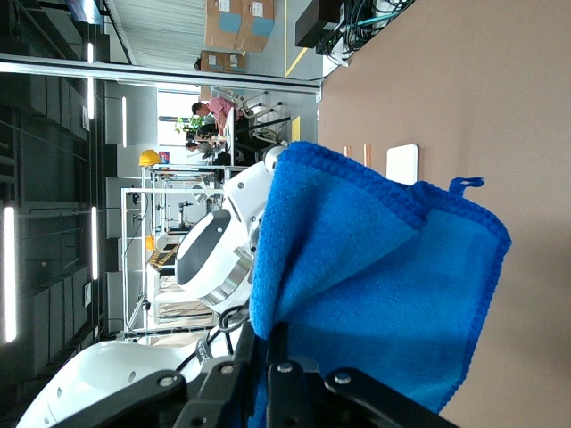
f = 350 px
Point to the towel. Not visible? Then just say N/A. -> (384, 286)
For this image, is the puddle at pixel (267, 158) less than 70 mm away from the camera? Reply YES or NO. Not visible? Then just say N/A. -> N/A
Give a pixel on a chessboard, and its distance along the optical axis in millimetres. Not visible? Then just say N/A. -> N/A
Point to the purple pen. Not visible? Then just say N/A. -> N/A
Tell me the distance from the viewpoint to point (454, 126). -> 640 mm
